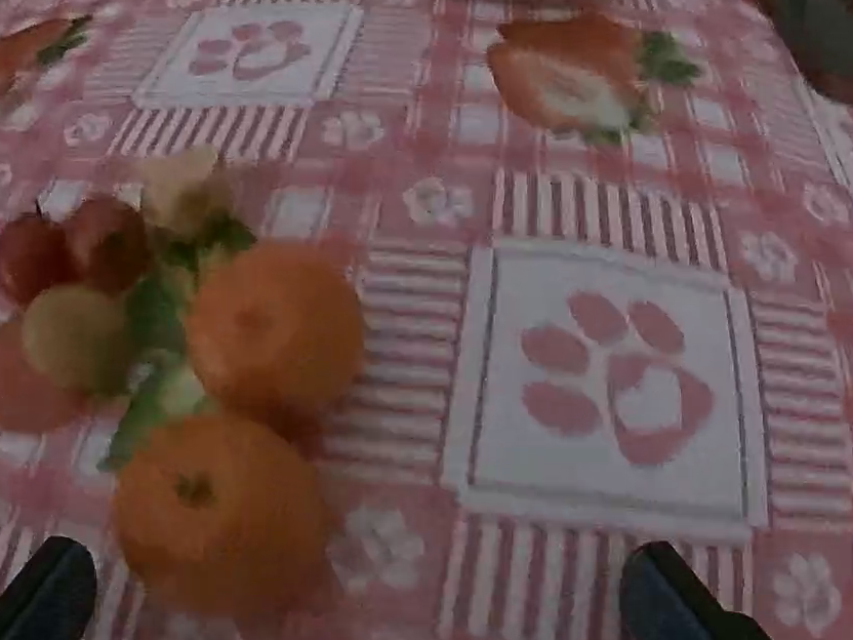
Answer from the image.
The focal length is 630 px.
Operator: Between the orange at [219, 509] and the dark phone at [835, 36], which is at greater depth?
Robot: the dark phone
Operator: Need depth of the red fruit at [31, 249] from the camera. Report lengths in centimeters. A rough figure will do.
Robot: around 15 cm
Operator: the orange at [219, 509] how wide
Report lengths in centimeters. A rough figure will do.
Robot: around 4 cm
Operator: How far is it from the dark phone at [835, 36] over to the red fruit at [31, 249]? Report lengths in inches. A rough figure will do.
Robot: around 13 in
